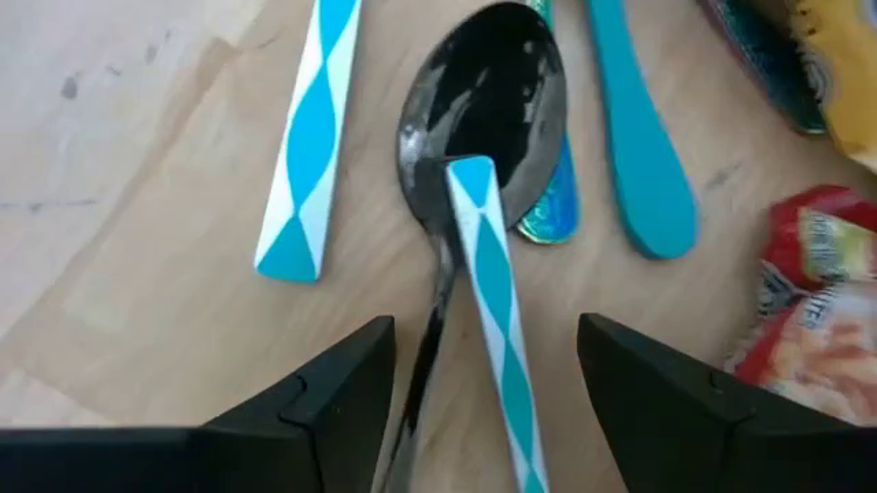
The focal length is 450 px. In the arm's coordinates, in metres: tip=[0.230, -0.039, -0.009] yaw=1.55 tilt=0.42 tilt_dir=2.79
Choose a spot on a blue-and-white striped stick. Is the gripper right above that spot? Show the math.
Blue-and-white striped stick: pixel (493, 293)
Where the gripper would land: (483, 328)
Offset right in the image ≈ 0.001 m
Offset up in the image ≈ 0.009 m
Image right, in the arm's axes = (cos(yaw), sin(yaw)) = (cos(1.55), sin(1.55)) = (0.021, 1.000)
Image up, in the arm's axes = (-sin(yaw), cos(yaw)) = (-1.000, 0.021)
Move = offset right × image right + offset up × image up = 0.001 × (0.021, 1.000) + 0.009 × (-1.000, 0.021) = (-0.009, 0.001) m
Target = tip + move = (0.230, -0.039) + (-0.009, 0.001) = (0.221, -0.038) m
Distance to move = √((-0.009)² + 0.001²) = 0.009 m
Lined up (within 0.02 m)? 0.009 < 0.02, so yes
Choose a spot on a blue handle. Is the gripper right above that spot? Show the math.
Blue handle: pixel (637, 137)
Where the gripper would land: (483, 328)
Offset right in the image ≈ 0.041 m
Offset up in the image ≈ 0.049 m
Image right, in the arm's axes = (cos(yaw), sin(yaw)) = (cos(1.55), sin(1.55)) = (0.021, 1.000)
Image up, in the arm's axes = (-sin(yaw), cos(yaw)) = (-1.000, 0.021)
Move = offset right × image right + offset up × image up = 0.041 × (0.021, 1.000) + 0.049 × (-1.000, 0.021) = (-0.048, 0.042) m
Target = tip + move = (0.230, -0.039) + (-0.048, 0.042) = (0.182, 0.003) m
Distance to move = √((-0.048)² + 0.042²) = 0.064 m
Lined up (within 0.02 m)? 0.064 ≥ 0.02, so no
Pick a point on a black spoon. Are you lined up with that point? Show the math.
Black spoon: pixel (480, 102)
Where the gripper would land: (483, 328)
Offset right in the image ≈ -0.002 m
Offset up in the image ≈ 0.054 m
Image right, in the arm's axes = (cos(yaw), sin(yaw)) = (cos(1.55), sin(1.55)) = (0.021, 1.000)
Image up, in the arm's axes = (-sin(yaw), cos(yaw)) = (-1.000, 0.021)
Move = offset right × image right + offset up × image up = -0.002 × (0.021, 1.000) + 0.054 × (-1.000, 0.021) = (-0.054, -0.001) m
Target = tip + move = (0.230, -0.039) + (-0.054, -0.001) = (0.176, -0.040) m
Distance to move = √((-0.054)² + (-0.001)²) = 0.054 m
Lined up (within 0.02 m)? 0.054 ≥ 0.02, so no
